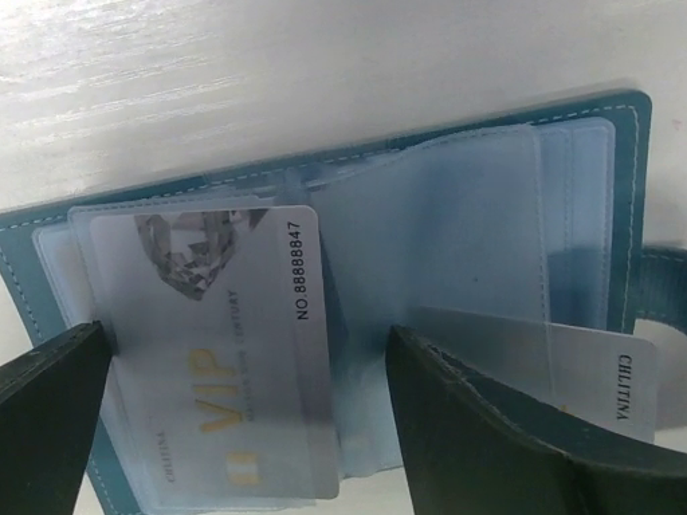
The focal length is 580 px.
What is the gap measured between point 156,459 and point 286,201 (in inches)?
3.22

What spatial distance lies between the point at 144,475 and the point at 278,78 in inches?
4.48

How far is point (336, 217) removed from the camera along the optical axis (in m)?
0.136

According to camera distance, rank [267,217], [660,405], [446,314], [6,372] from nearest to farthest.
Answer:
[6,372]
[267,217]
[446,314]
[660,405]

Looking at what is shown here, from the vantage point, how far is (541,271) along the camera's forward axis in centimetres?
14.9

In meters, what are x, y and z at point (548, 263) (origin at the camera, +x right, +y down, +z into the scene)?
(0.049, 0.002, 0.148)

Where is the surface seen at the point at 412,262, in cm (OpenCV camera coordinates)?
(1.6, 0.1, 14.3)

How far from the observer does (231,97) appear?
13.2cm

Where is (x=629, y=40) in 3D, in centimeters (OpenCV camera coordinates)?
(6.3, -4.8, 13.9)

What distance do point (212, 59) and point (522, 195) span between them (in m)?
0.077

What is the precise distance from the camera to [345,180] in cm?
13.6

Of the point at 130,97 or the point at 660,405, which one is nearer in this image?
the point at 130,97

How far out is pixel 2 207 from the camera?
136 mm

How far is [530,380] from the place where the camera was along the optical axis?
0.153 metres

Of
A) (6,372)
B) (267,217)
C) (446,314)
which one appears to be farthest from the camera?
(446,314)

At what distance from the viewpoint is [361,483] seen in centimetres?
19.0

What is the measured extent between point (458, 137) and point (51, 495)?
115 millimetres

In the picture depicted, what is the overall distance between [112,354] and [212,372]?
2.8 cm

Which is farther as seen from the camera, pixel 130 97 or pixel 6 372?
pixel 130 97

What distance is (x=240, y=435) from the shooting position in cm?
15.1

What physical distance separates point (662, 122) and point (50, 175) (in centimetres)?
14.7

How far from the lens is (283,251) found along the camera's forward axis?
132 mm
